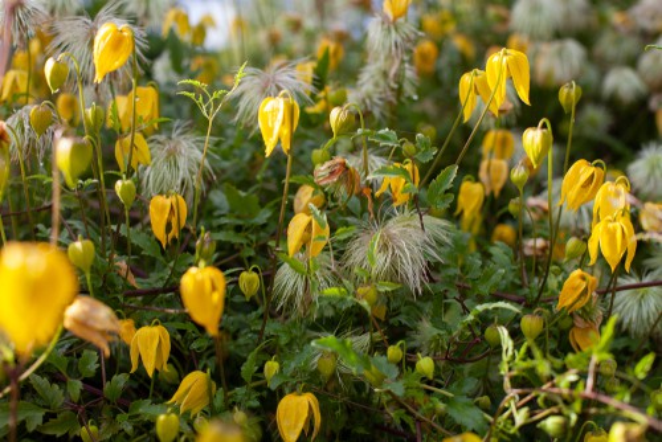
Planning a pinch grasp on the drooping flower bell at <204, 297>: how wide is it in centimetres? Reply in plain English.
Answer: About 2.3cm.
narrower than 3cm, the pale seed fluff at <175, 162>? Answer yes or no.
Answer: No
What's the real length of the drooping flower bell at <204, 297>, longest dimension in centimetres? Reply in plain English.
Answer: Somewhere around 3.6cm.
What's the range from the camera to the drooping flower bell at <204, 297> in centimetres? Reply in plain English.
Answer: Roughly 66.8cm from the viewpoint.
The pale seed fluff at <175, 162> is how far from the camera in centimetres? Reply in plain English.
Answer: Close to 91.1cm.
